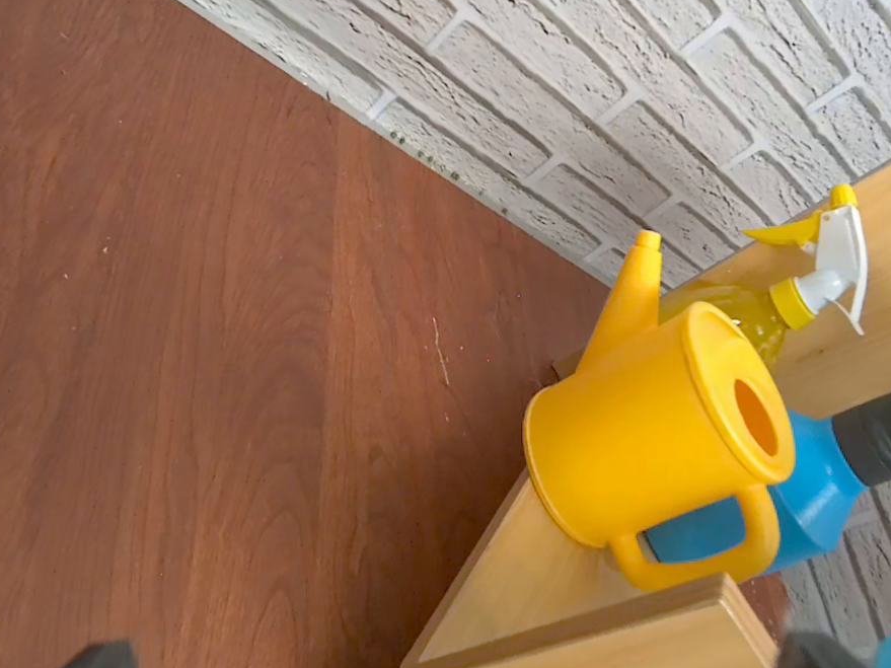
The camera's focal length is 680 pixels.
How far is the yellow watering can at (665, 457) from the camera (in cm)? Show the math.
Real size ≈ 13.5 cm
Edge pixels: (608, 547), (744, 338)
Apparent size = sqrt((744 - 608)^2 + (547 - 338)^2) = 249 px
Depth = focal length * real size / apparent size = 680 * 13.5 / 249 = 36.9 cm
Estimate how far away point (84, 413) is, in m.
0.314
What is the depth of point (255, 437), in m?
0.370
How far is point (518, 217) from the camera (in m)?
0.740
